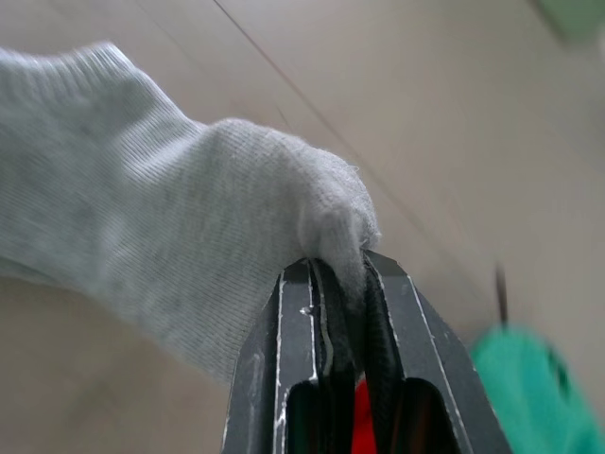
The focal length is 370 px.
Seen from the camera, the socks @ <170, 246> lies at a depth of 11 cm.
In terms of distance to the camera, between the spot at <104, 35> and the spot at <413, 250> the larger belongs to the spot at <413, 250>.
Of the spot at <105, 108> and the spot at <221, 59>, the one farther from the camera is the spot at <221, 59>.
